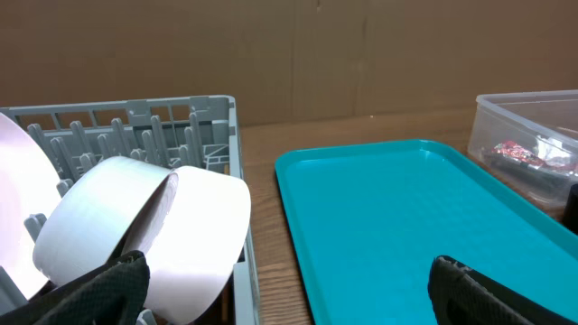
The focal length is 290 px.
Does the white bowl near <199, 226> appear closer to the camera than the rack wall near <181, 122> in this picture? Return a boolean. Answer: True
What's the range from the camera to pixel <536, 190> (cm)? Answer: Pixel <536, 190> sits about 38.7 cm away.
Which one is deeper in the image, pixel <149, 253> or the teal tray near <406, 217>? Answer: The teal tray near <406, 217> is further.
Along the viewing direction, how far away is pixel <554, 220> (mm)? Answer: Roughly 336 mm from the viewpoint.
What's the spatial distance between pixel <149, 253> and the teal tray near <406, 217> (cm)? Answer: Around 29.5 cm, point to point.
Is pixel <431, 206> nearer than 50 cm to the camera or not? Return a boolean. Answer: True
